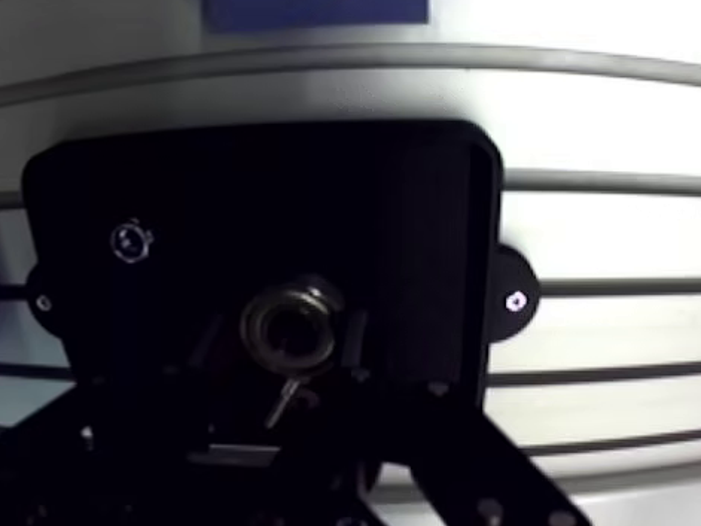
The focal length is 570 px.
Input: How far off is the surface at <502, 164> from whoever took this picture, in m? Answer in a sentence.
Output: The camera sees the surface at <502, 164> at a depth of 0.20 m.
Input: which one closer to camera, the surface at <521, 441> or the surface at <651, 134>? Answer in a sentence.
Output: Between the surface at <521, 441> and the surface at <651, 134>, the one closer to the camera is the surface at <651, 134>.
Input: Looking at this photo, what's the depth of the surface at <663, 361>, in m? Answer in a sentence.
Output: The estimated depth of the surface at <663, 361> from the camera is 0.26 m.
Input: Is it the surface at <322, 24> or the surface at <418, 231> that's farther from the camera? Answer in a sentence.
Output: Between the surface at <322, 24> and the surface at <418, 231>, the object deeper in the scene is the surface at <418, 231>.
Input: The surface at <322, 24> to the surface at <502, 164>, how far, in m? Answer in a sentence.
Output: Between the surface at <322, 24> and the surface at <502, 164>, the distance is 0.08 m.
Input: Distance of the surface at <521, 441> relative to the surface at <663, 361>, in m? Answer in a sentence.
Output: Taking depth into account, the surface at <663, 361> and the surface at <521, 441> are 0.09 m apart.
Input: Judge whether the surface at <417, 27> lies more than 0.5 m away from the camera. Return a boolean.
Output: False
